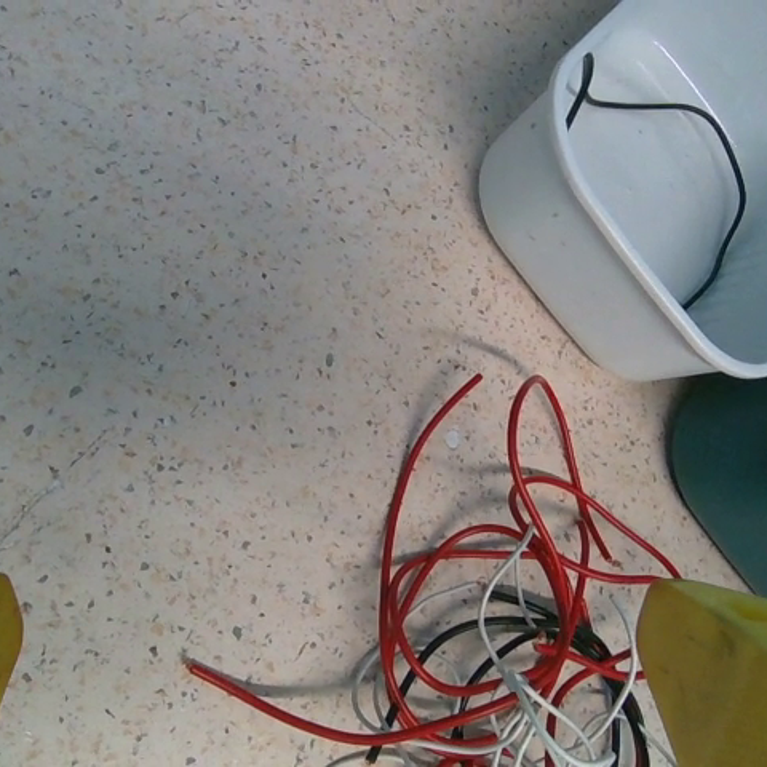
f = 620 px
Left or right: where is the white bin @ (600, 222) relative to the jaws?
Right.
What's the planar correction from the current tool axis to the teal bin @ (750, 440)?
18.4 centimetres right, 7.2 centimetres down.
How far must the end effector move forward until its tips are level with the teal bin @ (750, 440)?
16.4 centimetres.
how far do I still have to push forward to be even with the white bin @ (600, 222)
17.2 centimetres.
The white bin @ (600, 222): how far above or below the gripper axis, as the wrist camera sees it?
2.0 centimetres up.
